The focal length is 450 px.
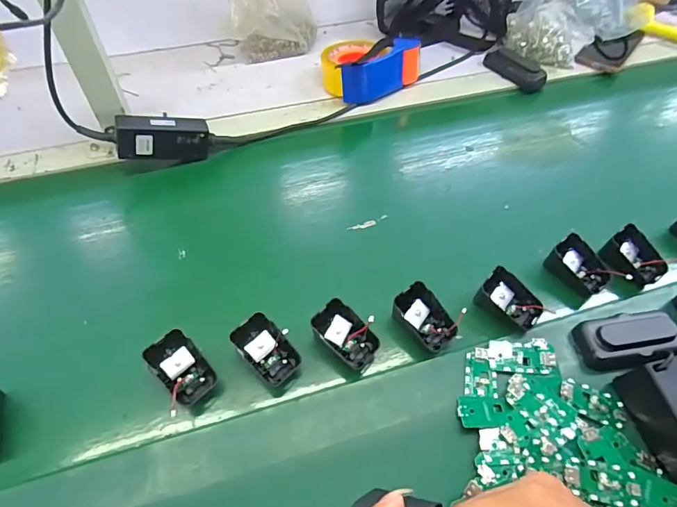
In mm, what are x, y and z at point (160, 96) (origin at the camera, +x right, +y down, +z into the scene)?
(-289, -255, 728)

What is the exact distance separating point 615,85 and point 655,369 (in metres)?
0.610

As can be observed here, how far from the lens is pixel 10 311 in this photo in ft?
1.625

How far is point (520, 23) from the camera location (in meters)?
0.818

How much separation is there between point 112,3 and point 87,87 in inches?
11.92

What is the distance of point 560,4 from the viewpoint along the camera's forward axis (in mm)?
740

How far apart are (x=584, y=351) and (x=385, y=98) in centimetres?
47.6

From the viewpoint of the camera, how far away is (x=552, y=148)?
686mm

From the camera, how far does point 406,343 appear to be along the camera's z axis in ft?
1.588

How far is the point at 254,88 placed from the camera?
0.749 meters

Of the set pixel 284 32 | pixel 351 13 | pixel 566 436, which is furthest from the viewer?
pixel 351 13

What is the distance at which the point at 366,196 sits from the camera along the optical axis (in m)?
0.635

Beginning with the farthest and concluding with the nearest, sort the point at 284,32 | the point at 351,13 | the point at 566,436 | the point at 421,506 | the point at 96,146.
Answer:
the point at 351,13, the point at 284,32, the point at 96,146, the point at 566,436, the point at 421,506

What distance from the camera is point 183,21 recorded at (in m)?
0.836

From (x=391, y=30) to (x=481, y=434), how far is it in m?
0.733

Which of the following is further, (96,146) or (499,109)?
(499,109)

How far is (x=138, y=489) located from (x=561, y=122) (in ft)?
2.518

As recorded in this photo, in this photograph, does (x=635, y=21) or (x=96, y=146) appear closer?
(x=96, y=146)

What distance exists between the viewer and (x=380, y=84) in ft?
2.348

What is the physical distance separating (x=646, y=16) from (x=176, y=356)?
101.9 centimetres

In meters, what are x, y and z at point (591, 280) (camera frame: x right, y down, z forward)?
(0.293, 0.032, 0.518)

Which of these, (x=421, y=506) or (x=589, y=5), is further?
(x=589, y=5)

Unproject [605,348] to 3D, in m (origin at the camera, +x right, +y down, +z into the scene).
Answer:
(0.267, 0.096, 0.448)
